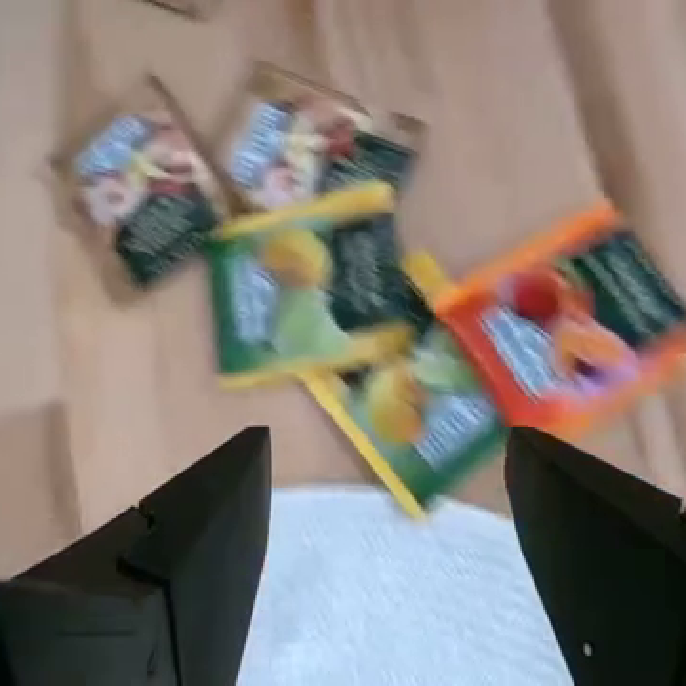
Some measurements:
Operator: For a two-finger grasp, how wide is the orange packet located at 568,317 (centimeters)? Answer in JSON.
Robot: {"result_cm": 7.4}
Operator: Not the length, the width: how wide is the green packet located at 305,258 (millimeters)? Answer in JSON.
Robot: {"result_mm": 72}
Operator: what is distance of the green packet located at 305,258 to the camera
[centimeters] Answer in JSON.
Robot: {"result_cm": 23.1}
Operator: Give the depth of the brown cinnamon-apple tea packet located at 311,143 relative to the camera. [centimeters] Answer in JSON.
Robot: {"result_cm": 23.8}
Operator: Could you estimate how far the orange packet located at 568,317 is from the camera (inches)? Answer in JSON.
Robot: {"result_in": 8.5}
